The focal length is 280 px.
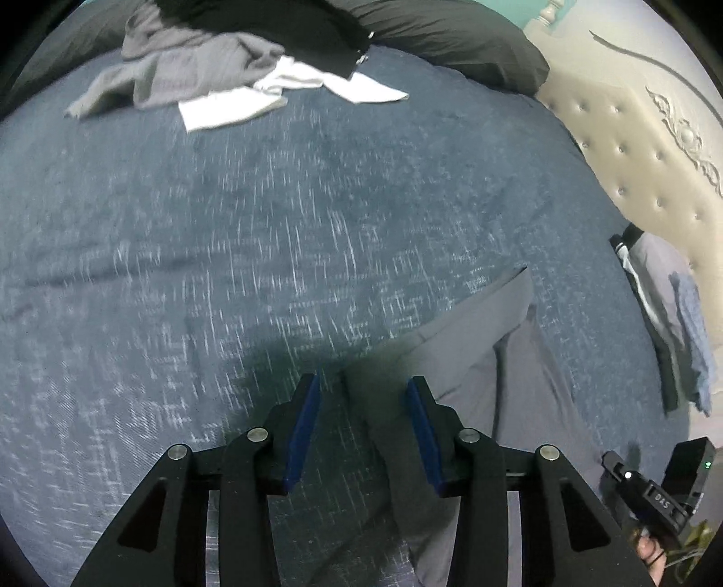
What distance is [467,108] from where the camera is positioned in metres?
0.396

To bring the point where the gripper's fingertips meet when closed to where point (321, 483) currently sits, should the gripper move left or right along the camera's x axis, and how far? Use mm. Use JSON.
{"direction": "left", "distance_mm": 20}

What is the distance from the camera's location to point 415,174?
0.239 m

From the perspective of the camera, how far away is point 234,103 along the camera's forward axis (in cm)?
19.9

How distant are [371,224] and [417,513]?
0.188 meters

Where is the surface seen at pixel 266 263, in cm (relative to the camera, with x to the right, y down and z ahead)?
(-5.6, -2.5, 15.3)

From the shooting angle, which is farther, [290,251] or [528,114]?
[528,114]

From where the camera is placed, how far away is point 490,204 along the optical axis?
0.263m

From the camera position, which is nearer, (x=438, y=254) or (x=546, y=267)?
(x=438, y=254)

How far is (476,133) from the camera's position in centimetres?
34.5

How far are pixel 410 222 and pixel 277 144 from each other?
13.2cm

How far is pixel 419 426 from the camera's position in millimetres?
93

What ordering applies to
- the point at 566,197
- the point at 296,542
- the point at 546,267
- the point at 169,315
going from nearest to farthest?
the point at 296,542 < the point at 169,315 < the point at 546,267 < the point at 566,197

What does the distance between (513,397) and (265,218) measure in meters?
0.207

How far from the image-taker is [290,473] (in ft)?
0.219

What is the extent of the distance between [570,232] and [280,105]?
1.401 ft

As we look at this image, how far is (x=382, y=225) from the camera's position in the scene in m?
0.195

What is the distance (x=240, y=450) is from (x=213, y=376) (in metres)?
0.066

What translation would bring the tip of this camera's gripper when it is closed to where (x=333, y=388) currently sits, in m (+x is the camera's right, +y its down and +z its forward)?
(-0.015, 0.007, 0.008)

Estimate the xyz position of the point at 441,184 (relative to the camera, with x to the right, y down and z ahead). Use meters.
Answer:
(0.076, -0.121, 0.247)

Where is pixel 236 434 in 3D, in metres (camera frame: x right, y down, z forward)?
(-0.060, 0.060, 0.113)

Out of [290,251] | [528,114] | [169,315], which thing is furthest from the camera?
[528,114]

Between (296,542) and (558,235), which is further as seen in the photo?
(558,235)

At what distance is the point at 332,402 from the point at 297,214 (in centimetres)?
12.0

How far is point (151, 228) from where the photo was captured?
0.133 metres

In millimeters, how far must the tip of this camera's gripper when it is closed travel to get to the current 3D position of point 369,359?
21

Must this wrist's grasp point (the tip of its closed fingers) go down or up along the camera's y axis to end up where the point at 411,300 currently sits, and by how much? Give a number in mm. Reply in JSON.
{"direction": "up", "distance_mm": 39}
